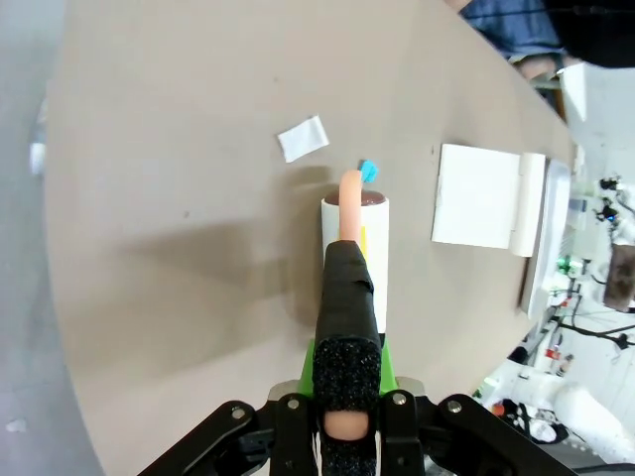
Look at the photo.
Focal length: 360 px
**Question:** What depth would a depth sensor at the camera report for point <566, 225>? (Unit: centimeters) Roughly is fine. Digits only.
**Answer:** 195

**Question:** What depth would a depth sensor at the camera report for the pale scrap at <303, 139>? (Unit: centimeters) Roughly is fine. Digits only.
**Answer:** 23

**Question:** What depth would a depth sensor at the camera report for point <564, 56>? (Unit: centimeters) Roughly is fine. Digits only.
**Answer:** 59

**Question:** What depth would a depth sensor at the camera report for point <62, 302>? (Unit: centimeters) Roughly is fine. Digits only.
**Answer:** 15

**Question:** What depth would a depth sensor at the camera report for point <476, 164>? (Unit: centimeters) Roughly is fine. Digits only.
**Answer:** 34

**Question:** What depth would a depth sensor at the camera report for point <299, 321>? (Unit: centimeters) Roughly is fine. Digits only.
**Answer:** 26

